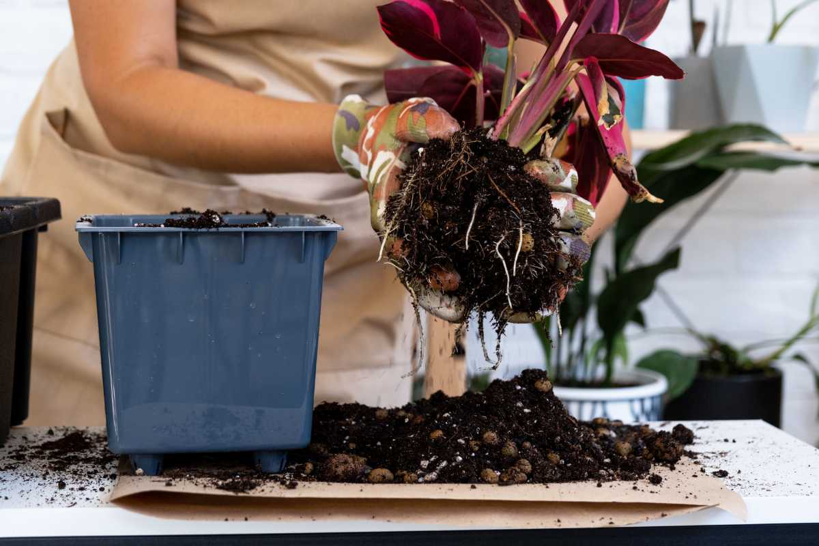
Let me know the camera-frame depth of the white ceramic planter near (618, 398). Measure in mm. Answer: 1215 mm
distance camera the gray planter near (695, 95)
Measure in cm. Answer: 140.7 cm
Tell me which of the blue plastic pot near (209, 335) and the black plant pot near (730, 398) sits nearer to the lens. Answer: the blue plastic pot
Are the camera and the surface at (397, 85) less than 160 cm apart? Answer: yes
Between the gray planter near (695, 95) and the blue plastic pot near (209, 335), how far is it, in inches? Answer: 33.6 in
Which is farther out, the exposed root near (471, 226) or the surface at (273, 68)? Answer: the surface at (273, 68)
